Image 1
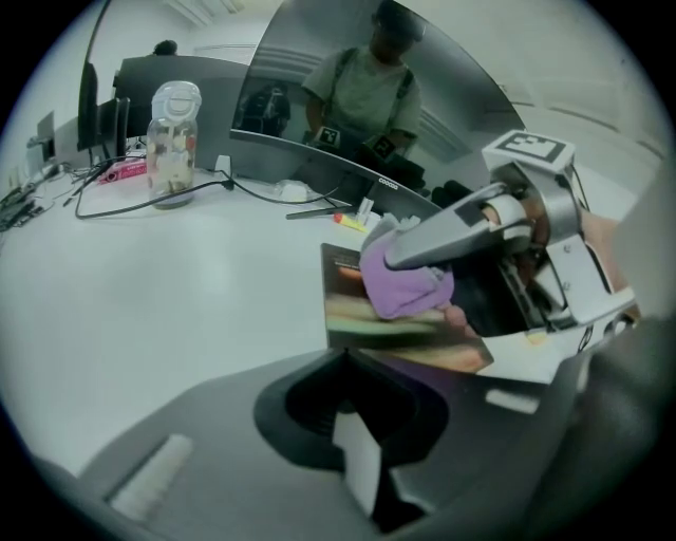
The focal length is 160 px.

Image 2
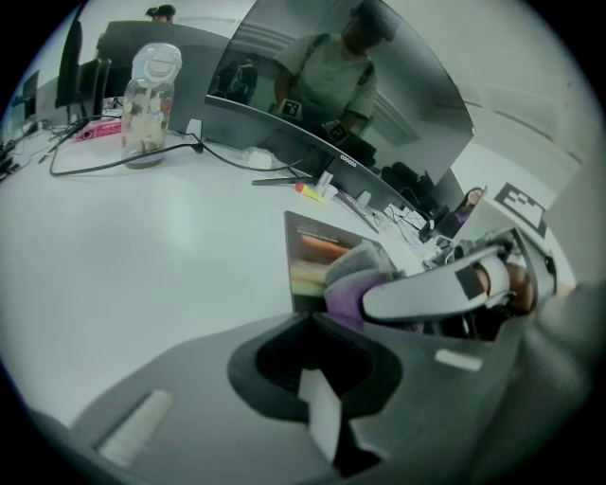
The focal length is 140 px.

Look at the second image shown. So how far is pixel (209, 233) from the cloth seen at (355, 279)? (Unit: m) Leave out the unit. 0.142
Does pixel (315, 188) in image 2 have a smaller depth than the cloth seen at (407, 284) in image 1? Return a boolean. False
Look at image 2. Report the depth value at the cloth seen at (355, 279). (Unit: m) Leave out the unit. 0.099
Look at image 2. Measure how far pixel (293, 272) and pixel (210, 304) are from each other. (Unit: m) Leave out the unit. 0.080
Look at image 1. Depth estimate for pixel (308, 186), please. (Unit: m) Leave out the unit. 0.354
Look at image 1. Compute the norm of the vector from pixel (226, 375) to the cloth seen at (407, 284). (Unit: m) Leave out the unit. 0.140
